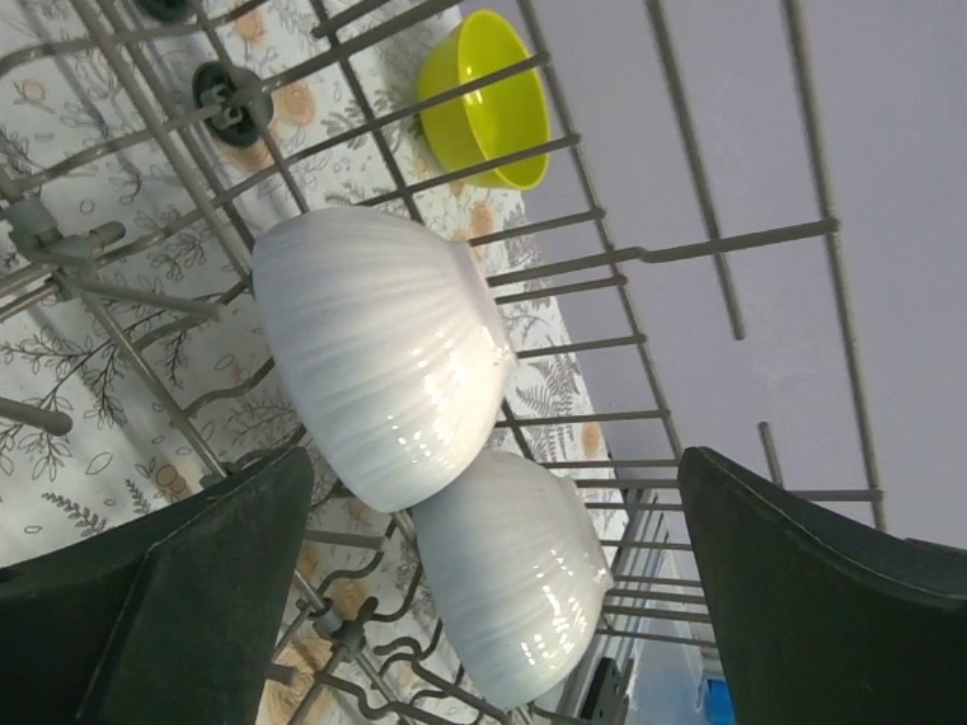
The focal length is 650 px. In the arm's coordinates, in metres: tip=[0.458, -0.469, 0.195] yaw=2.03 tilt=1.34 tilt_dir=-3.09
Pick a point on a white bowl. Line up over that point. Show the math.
White bowl: pixel (395, 361)
Going straight down, the gripper lands at: (93, 475)
Gap right in the image ≈ 0.023 m
Gap up in the image ≈ 0.033 m
Image right, in the arm's axes = (cos(yaw), sin(yaw)) = (cos(2.03), sin(2.03)) = (-0.443, 0.896)
Image up, in the arm's axes = (-sin(yaw), cos(yaw)) = (-0.896, -0.443)
Move = gap right × image right + gap up × image up = 0.023 × (-0.443, 0.896) + 0.033 × (-0.896, -0.443) = (-0.040, 0.006) m
Goal = tip + move = (0.458, -0.469) + (-0.040, 0.006) = (0.418, -0.463) m
Distance to move = √((-0.040)² + 0.006²) = 0.040 m
Already lined up (within 0.02 m)? 0.040 ≥ 0.02, so no
